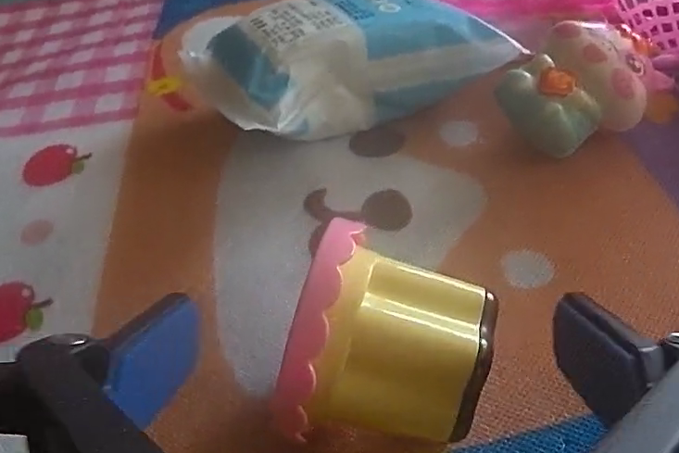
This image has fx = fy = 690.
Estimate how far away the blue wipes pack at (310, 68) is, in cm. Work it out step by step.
Real size ≈ 11.6 cm
Edge pixels: (205, 101), (479, 18)
Apparent size = sqrt((479 - 205)^2 + (101 - 18)^2) = 286 px
Depth = focal length * real size / apparent size = 690 * 11.6 / 286 = 28.0 cm
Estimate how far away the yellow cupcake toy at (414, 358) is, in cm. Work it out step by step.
Real size ≈ 4.3 cm
Edge pixels: (292, 322), (485, 380)
Apparent size = sqrt((485 - 292)^2 + (380 - 322)^2) = 202 px
Depth = focal length * real size / apparent size = 690 * 4.3 / 202 = 14.7 cm
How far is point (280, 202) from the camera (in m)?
0.26
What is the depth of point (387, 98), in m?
0.28
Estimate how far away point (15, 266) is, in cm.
23.5
